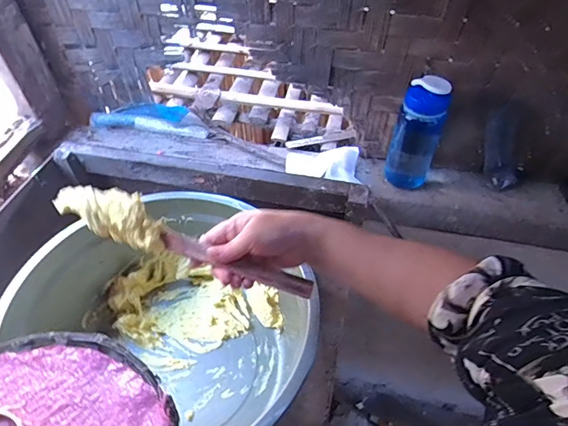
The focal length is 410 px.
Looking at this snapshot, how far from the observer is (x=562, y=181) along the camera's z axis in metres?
0.761

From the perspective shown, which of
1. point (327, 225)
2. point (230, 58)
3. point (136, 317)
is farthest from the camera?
point (230, 58)

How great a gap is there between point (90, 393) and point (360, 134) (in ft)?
2.029

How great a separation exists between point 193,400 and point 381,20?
635 mm

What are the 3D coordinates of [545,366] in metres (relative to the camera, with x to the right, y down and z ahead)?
(0.151, 0.089, 0.246)

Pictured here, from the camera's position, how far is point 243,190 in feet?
2.256

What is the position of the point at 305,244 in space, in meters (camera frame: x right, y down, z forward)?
(0.021, 0.033, 0.421)

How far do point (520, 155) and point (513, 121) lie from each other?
8.2cm

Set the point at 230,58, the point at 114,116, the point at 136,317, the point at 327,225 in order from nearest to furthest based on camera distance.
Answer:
1. the point at 327,225
2. the point at 136,317
3. the point at 114,116
4. the point at 230,58

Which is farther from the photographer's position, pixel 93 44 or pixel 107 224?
pixel 93 44

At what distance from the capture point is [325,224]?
1.360 ft

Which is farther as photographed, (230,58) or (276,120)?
(230,58)

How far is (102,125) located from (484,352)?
2.842 feet

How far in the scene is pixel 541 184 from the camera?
29.76 inches

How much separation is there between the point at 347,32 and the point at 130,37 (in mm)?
397

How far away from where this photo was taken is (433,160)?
30.48 inches

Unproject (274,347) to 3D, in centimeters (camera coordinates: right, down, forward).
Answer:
(-1.6, 21.8, 66.3)

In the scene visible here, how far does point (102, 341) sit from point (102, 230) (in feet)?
0.448

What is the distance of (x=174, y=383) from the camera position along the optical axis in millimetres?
620

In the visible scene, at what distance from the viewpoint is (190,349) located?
65.7cm

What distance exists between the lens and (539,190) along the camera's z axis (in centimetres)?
75.0

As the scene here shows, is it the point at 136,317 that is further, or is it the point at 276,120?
the point at 276,120

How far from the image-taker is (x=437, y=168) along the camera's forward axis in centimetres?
78.5
